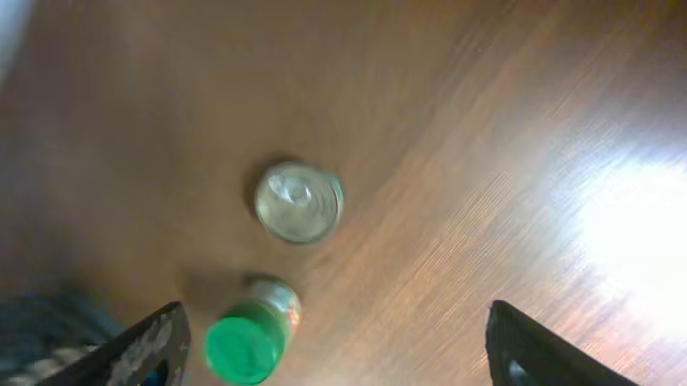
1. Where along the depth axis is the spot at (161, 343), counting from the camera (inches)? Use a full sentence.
Along the camera's viewing axis, the spot at (161, 343) is 3.2 inches out.
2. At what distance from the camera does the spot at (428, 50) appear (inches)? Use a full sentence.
In camera coordinates, the spot at (428, 50) has a depth of 12.0 inches.
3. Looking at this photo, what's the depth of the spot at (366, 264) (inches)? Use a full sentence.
From the viewpoint of this photo, the spot at (366, 264) is 13.7 inches away.
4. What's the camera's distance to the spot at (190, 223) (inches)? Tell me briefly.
The spot at (190, 223) is at a depth of 14.7 inches.
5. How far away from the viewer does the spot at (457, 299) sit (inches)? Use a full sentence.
The spot at (457, 299) has a depth from the camera of 13.4 inches.
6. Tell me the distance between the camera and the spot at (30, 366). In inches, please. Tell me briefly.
The spot at (30, 366) sits 12.1 inches from the camera.
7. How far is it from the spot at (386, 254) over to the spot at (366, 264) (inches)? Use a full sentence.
The distance from the spot at (386, 254) to the spot at (366, 264) is 0.9 inches.
